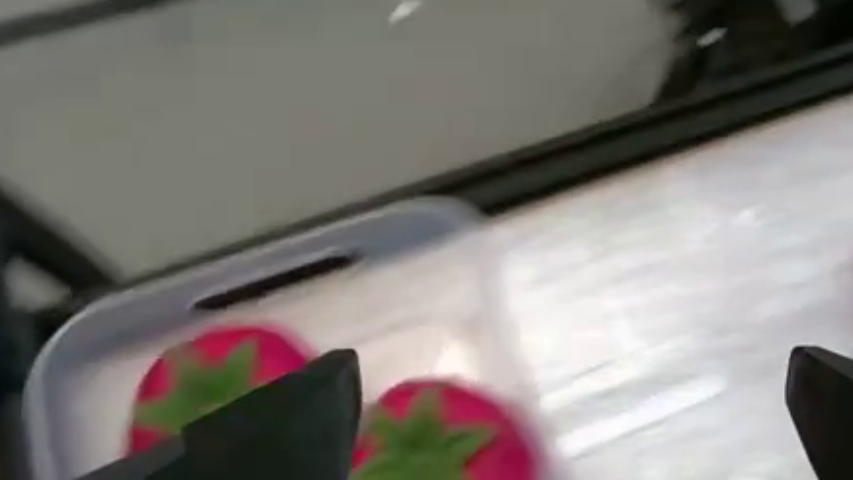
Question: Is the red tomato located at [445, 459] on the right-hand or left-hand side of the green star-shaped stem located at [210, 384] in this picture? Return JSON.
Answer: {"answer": "right"}

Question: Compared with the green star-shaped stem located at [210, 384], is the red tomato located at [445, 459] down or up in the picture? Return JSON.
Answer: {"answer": "down"}

